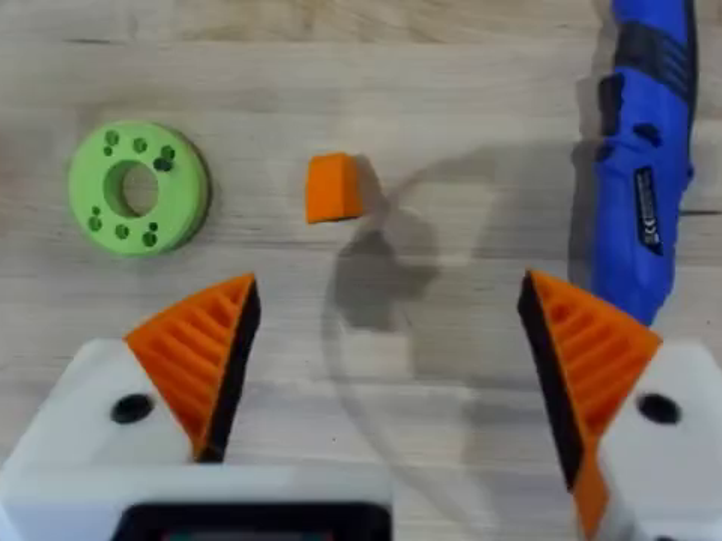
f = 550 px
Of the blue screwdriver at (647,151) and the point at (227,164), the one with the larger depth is the point at (227,164).
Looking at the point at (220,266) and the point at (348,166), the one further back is the point at (220,266).
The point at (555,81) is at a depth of 0.344m.
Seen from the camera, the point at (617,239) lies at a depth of 0.313m.
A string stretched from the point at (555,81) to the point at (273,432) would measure 0.303m.
